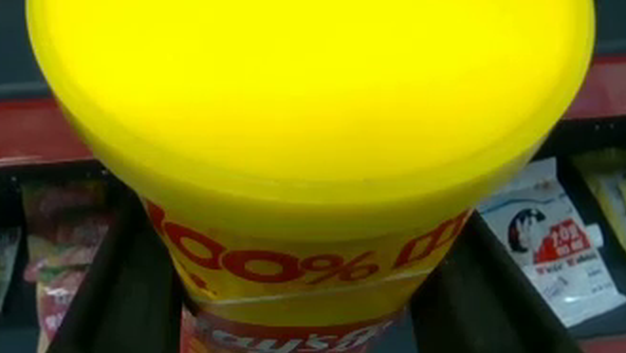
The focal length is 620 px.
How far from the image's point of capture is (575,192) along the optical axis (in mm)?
917

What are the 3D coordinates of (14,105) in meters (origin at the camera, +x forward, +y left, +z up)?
(0.354, 0.181, 0.043)

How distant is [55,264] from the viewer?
2.362 ft

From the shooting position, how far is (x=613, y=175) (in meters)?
0.925

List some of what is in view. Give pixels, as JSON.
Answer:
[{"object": "yellow-and-red cardboard tube", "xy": [312, 50]}]

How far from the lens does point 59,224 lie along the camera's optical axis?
785 millimetres

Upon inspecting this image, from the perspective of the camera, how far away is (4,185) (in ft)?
2.717

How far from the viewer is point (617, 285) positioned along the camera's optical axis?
0.818 meters

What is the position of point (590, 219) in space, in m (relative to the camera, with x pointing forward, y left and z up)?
(0.891, -0.382, -0.061)

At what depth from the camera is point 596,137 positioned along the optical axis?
976 millimetres

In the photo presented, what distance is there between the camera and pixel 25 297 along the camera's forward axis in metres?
0.727

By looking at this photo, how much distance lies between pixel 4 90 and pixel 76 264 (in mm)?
408
